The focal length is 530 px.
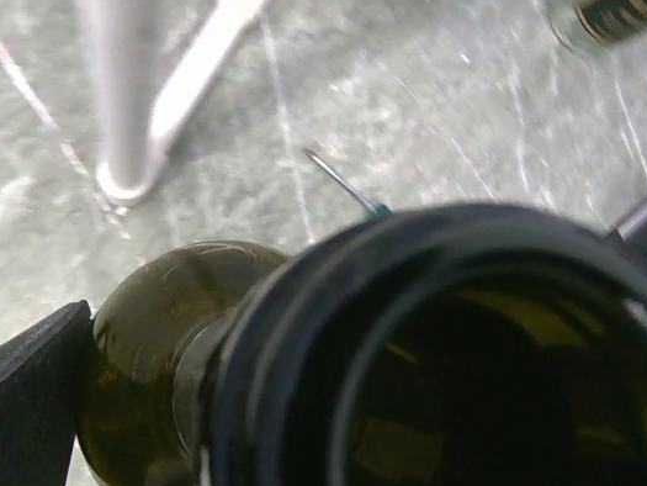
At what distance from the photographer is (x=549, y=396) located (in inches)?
2.85

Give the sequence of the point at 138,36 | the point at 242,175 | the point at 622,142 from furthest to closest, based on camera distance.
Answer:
the point at 622,142, the point at 242,175, the point at 138,36

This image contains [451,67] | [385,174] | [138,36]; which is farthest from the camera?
[451,67]

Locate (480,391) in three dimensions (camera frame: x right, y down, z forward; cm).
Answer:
(2.3, 2.2, 8.0)

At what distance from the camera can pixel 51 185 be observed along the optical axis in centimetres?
36.2

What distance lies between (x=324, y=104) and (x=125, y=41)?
12.18 inches

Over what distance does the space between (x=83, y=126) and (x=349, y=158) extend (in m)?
0.212

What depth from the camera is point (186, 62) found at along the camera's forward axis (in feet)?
1.264

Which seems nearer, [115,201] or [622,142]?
[115,201]

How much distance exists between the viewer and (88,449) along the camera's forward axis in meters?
0.109

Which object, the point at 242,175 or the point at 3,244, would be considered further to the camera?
the point at 242,175

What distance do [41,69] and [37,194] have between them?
0.304 ft

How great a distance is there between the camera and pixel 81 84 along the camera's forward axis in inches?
14.86

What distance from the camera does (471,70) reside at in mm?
505

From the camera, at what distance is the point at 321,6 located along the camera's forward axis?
457 millimetres

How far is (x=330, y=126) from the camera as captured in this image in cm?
44.8

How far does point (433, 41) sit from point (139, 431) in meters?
0.467

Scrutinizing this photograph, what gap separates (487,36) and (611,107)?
15.0cm

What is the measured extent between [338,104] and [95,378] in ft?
1.238

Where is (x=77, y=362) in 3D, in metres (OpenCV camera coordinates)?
(-0.060, 0.029, 0.123)

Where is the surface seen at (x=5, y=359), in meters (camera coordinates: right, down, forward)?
(-0.061, 0.022, 0.094)

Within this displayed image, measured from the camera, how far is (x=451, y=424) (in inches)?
3.46

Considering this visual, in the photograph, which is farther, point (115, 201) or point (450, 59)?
point (450, 59)
